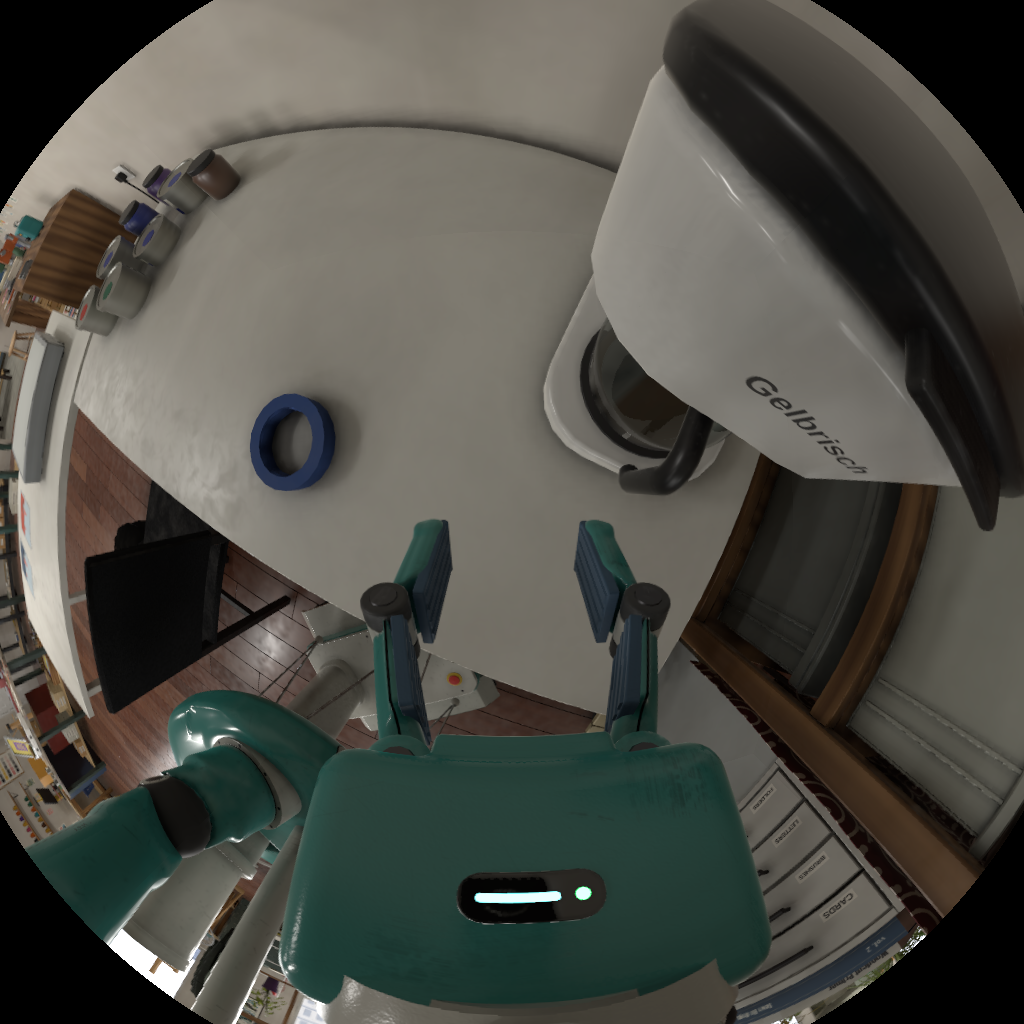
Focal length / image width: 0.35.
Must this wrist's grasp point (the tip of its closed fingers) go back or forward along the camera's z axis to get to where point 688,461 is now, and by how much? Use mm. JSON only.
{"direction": "forward", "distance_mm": 32}

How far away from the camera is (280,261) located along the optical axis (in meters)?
0.305

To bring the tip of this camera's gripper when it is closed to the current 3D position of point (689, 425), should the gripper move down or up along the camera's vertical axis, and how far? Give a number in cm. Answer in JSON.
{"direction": "up", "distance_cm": 6.5}

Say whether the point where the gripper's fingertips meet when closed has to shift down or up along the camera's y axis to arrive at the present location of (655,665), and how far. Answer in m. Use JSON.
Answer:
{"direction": "down", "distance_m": 0.022}

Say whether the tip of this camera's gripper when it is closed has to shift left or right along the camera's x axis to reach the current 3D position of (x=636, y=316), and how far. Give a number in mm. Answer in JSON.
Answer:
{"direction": "right", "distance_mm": 39}

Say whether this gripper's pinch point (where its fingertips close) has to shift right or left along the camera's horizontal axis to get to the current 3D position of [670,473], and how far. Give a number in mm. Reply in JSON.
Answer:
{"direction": "right", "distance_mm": 82}

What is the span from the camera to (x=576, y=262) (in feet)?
1.013

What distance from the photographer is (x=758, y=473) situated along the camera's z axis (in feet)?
1.901

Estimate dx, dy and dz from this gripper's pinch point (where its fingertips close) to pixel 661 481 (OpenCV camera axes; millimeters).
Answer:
(80, -36, 46)

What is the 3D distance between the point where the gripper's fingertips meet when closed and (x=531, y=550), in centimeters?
20.5

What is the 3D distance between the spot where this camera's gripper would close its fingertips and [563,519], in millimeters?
207

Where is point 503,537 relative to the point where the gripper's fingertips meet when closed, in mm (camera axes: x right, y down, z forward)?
(-9, 4, 202)

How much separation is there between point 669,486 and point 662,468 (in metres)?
0.010

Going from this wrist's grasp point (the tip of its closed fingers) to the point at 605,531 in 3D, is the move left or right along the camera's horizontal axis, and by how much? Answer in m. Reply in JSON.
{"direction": "right", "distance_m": 0.034}

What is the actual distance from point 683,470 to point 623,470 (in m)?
0.085

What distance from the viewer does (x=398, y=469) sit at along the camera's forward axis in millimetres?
331

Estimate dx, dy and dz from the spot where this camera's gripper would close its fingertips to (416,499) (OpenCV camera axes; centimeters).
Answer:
(-9.2, -3.2, 19.9)

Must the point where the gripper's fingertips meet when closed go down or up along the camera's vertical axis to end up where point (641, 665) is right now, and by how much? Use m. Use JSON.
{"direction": "down", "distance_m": 0.018}

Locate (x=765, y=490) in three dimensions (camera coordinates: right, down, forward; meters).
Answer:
(0.498, -0.042, 0.580)

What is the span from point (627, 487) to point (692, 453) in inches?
2.83
